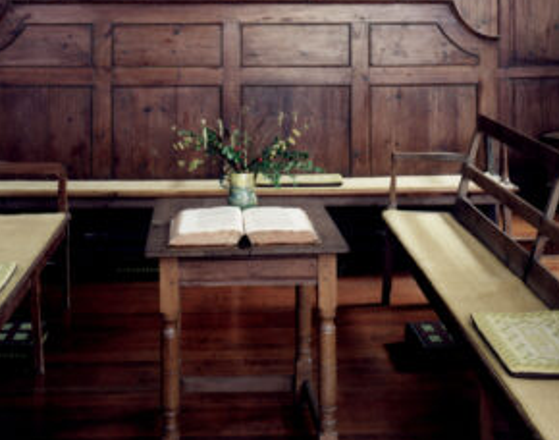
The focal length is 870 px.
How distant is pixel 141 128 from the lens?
539cm

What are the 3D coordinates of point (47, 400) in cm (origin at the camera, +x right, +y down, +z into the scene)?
(-93, 72, 350)

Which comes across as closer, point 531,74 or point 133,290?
point 133,290

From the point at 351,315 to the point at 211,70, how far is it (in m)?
1.85

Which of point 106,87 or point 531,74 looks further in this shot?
point 531,74

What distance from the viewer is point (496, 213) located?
5347 millimetres

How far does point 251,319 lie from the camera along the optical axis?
444cm

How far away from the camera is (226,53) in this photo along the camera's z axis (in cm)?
539

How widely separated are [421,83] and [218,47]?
1.29 meters

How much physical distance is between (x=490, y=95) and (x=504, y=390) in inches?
131

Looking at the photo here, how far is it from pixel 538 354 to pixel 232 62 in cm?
333

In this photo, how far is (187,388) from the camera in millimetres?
3303

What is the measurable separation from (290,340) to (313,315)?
13.2 inches

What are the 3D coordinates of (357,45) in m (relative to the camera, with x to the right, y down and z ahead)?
(0.49, -1.09, 5.38)

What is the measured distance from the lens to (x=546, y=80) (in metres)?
7.27

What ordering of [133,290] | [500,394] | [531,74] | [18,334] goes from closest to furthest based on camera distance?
[500,394] < [18,334] < [133,290] < [531,74]

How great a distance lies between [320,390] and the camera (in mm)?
2826

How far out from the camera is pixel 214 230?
9.19ft

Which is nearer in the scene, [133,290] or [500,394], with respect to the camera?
[500,394]

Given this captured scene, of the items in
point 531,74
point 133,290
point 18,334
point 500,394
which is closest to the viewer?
point 500,394

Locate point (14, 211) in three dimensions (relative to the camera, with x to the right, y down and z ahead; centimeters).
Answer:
(-157, -5, 509)

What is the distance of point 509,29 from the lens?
23.7 ft

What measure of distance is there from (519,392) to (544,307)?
2.43ft
